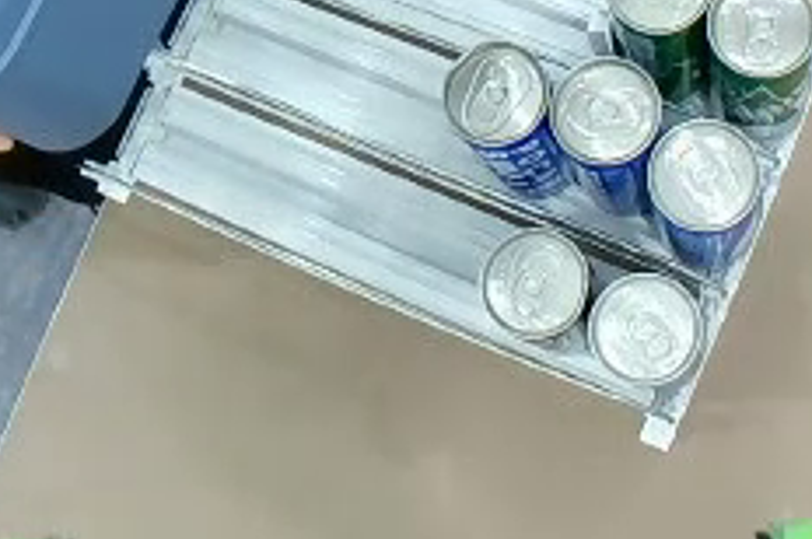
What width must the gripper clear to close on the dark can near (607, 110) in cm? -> 4.6
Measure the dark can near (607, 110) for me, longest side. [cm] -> 6.6
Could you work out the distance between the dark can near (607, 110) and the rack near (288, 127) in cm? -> 24.7
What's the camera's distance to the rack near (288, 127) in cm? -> 75.5
